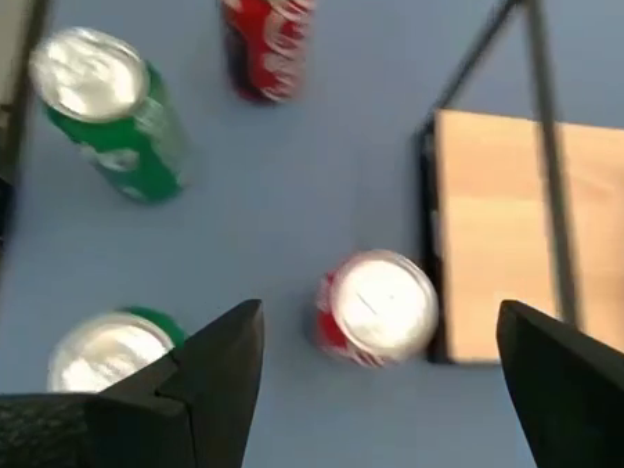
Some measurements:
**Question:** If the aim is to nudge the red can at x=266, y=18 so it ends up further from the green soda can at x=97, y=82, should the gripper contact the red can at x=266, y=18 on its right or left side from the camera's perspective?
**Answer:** Left

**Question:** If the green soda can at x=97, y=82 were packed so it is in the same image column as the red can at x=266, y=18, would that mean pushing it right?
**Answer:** Yes

